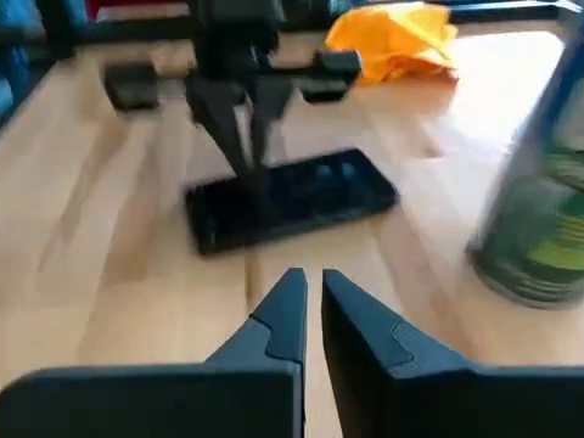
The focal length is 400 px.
Camera distance of the spot at pixel (x=89, y=39)? Use a full sentence.
Answer: The spot at pixel (x=89, y=39) lies at roughly 551 mm from the camera.
What's the camera depth reading for the spot at pixel (x=149, y=279)? Use a full sentence.
Answer: The spot at pixel (x=149, y=279) sits 246 mm from the camera.
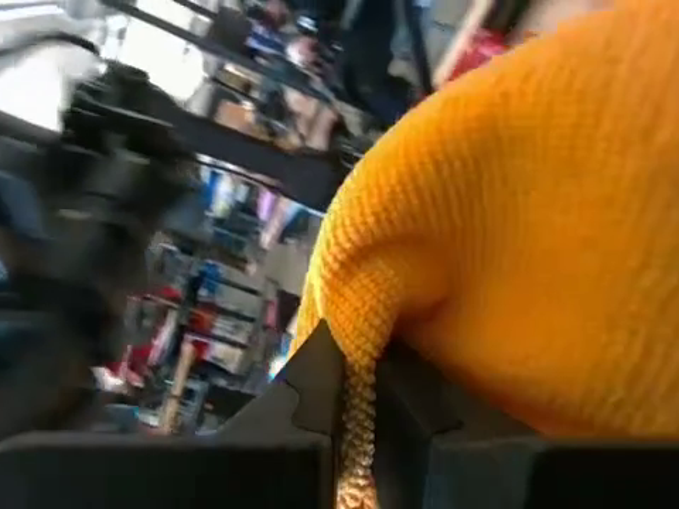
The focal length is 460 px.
Camera distance of the spot at pixel (x=560, y=427)? Use a full sentence.
Answer: The spot at pixel (x=560, y=427) lies at roughly 96 mm from the camera.
What's the camera depth reading for the spot at pixel (x=136, y=460)? Use a full sentence.
Answer: The spot at pixel (x=136, y=460) sits 34 mm from the camera.
